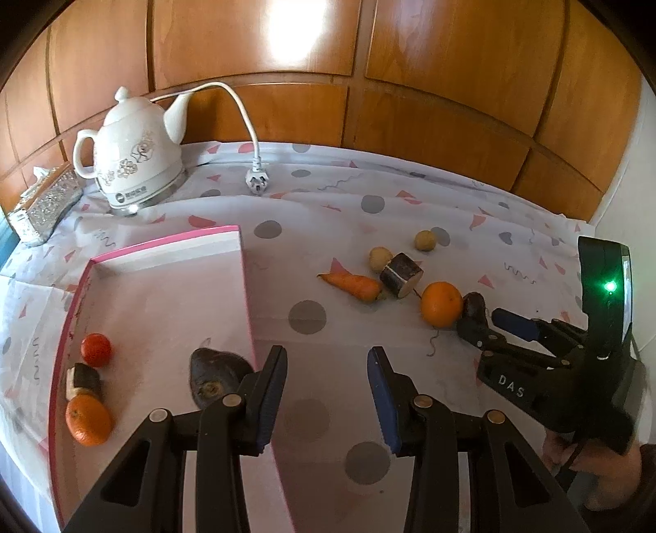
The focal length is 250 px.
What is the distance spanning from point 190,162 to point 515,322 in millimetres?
519

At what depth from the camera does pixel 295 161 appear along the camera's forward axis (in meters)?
0.38

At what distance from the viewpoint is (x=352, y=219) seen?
0.28 metres

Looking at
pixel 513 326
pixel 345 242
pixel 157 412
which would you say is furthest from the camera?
pixel 345 242

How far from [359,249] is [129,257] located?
9.59 inches

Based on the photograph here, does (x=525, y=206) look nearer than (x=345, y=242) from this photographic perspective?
No

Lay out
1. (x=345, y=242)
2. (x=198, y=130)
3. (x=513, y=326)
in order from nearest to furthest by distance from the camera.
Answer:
(x=513, y=326)
(x=345, y=242)
(x=198, y=130)

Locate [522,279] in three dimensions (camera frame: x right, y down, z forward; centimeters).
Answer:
(27.5, -0.8, 27.4)

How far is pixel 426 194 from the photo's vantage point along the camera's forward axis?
36.0cm

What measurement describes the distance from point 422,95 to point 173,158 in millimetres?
410

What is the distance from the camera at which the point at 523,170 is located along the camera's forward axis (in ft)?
1.23

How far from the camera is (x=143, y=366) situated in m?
0.15

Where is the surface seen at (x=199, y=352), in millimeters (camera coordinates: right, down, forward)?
(-76, 41, 135)

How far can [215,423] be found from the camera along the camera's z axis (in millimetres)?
62

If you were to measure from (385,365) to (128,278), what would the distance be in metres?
0.26

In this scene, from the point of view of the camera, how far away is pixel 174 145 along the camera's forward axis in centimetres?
28.1

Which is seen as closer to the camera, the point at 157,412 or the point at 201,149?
the point at 157,412

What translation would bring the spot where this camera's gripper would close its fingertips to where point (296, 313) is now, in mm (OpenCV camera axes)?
(-23, -12, 69)

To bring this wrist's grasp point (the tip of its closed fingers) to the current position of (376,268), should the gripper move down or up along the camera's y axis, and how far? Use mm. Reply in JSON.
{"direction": "up", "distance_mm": 51}

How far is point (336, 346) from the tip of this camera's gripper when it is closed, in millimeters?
58

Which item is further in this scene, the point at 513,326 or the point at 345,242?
the point at 345,242

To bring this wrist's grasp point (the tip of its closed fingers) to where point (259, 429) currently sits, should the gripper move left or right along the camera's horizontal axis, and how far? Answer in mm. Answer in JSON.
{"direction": "left", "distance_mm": 20}

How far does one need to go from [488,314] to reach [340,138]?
358 millimetres

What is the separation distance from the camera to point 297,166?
37.7 cm

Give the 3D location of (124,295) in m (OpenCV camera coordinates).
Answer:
(-0.198, 0.010, 0.189)

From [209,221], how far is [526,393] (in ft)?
1.07

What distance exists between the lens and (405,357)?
0.613ft
